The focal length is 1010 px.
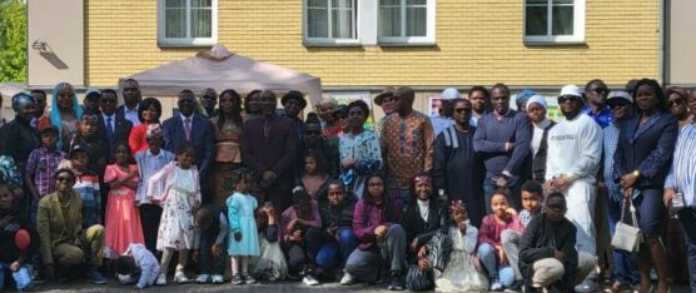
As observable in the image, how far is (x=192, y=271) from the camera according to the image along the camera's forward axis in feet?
32.9

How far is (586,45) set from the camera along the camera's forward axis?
17.1m

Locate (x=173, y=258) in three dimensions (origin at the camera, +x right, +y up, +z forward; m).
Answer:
(-1.84, -1.18, 10.50)

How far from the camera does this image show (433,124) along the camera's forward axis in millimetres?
10903

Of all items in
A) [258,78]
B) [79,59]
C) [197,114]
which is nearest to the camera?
[197,114]

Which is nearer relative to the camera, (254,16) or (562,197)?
(562,197)

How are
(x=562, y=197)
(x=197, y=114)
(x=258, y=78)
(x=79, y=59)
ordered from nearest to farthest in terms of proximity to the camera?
(x=562, y=197) < (x=197, y=114) < (x=258, y=78) < (x=79, y=59)

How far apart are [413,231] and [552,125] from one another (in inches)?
65.0

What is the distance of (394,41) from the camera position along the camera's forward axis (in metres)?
17.0

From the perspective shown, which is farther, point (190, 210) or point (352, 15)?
point (352, 15)

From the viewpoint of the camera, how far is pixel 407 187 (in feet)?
33.3

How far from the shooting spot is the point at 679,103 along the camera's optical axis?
9.15 meters

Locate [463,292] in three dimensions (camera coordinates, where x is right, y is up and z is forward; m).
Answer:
(1.05, -1.33, 9.30)

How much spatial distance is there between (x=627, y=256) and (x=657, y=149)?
127 centimetres

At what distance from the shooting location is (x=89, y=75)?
16571 mm

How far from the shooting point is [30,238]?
30.2ft

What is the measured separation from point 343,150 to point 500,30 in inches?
295

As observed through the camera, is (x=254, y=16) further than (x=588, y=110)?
Yes

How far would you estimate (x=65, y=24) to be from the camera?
16354mm

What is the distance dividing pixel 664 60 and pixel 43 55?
1021 centimetres

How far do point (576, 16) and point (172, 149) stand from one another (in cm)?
917

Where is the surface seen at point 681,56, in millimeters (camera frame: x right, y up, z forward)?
(5436, 1460, 17095)

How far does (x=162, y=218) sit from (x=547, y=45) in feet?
30.4
